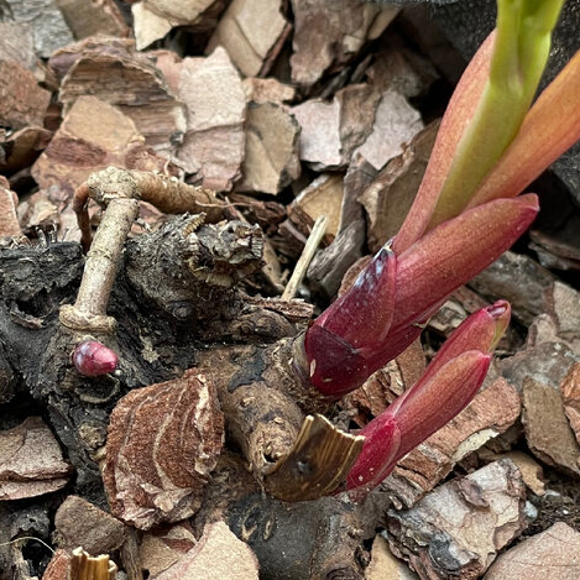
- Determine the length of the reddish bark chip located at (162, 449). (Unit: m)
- ~0.028m
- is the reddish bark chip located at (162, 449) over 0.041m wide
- no
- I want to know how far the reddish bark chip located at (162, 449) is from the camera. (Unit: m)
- ~0.336m
